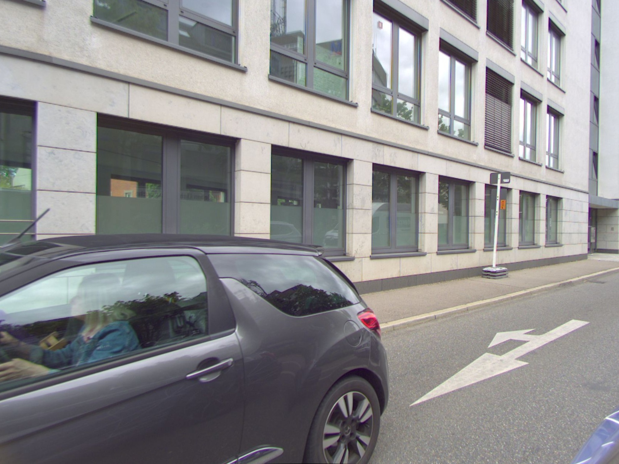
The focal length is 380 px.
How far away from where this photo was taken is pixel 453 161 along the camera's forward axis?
1054cm

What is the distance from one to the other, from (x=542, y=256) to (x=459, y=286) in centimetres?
780

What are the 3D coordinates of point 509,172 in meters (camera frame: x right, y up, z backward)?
(5.87, 1.68, -11.23)

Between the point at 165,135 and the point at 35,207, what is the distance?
6.22ft

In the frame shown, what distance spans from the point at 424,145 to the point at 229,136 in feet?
17.8

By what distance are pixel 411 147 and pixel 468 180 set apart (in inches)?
131

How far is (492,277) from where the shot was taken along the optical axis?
1108 cm

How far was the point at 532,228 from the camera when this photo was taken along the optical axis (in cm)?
1522

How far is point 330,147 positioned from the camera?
7.52 metres

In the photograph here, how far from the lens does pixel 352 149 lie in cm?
796

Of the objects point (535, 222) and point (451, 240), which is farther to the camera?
point (535, 222)

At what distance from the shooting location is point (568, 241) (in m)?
17.0

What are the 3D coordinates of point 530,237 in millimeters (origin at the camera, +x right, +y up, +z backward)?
(8571, -216, -14859)

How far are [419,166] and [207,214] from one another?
5682mm

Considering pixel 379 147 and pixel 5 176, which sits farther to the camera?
pixel 379 147

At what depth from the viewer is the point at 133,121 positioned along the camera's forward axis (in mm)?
5297

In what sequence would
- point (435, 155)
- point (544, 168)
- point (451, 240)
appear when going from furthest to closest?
1. point (544, 168)
2. point (451, 240)
3. point (435, 155)

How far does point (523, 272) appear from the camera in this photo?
488 inches

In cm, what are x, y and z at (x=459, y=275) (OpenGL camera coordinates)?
(420, -119, -1080)

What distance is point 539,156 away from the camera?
1516 centimetres

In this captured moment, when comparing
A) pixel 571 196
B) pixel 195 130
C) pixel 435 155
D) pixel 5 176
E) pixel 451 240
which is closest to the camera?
pixel 5 176

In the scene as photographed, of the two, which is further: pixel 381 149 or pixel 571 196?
pixel 571 196

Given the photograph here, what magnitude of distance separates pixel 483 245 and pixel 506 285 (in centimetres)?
217
